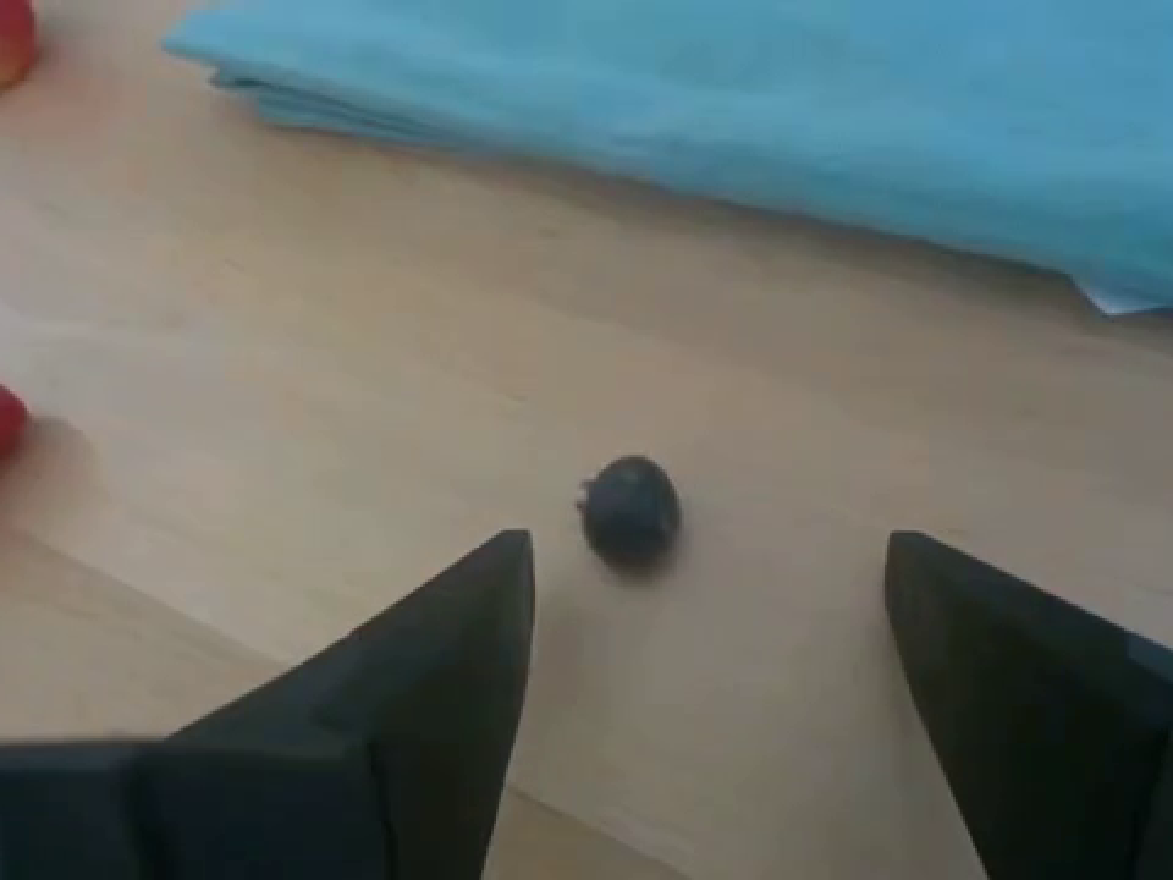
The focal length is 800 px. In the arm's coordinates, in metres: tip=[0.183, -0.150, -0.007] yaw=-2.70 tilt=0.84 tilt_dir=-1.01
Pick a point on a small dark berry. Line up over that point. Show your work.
Small dark berry: at (634, 509)
Going straight down, the gripper lands at: (733, 595)
Error right in the image ~ -0.014 m
Error up in the image ~ 0.011 m
Image right, in the arm's axes = (cos(yaw), sin(yaw)) = (cos(-2.70), sin(-2.70)) = (-0.904, -0.427)
Image up, in the arm's axes = (-sin(yaw), cos(yaw)) = (0.427, -0.904)
Move = error right * image right + error up * image up = -0.014 * (-0.904, -0.427) + 0.011 * (0.427, -0.904) = (0.017, -0.004) m
Target = tip + move = (0.183, -0.150) + (0.017, -0.004) = (0.200, -0.154) m
Distance to move = sqrt(0.017**2 + (-0.004)**2) = 0.017 m
Lined up already (within 0.02 m)? 0.017 < 0.02, so yes
